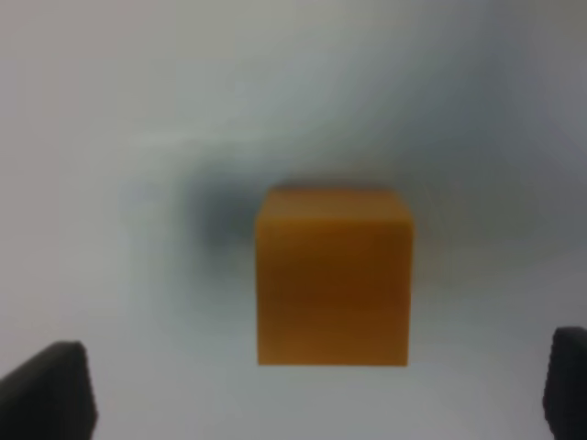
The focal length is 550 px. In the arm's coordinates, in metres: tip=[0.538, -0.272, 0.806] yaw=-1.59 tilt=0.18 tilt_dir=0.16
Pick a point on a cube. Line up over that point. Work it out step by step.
Cube: pixel (333, 274)
Where the gripper would land: (312, 328)
Offset right in the picture: about 0.005 m
Offset up in the picture: about 0.014 m
Picture right, in the arm's axes = (cos(yaw), sin(yaw)) = (cos(-1.59), sin(-1.59)) = (-0.019, -1.000)
Picture up, in the arm's axes = (-sin(yaw), cos(yaw)) = (1.000, -0.019)
Move = offset right * picture right + offset up * picture up = 0.005 * (-0.019, -1.000) + 0.014 * (1.000, -0.019) = (0.014, -0.005) m
Goal = tip + move = (0.538, -0.272) + (0.014, -0.005) = (0.552, -0.277) m
Distance to move = sqrt(0.014^2 + (-0.005)^2) = 0.015 m
Already lined up (within 0.02 m)? 0.015 < 0.02, so yes
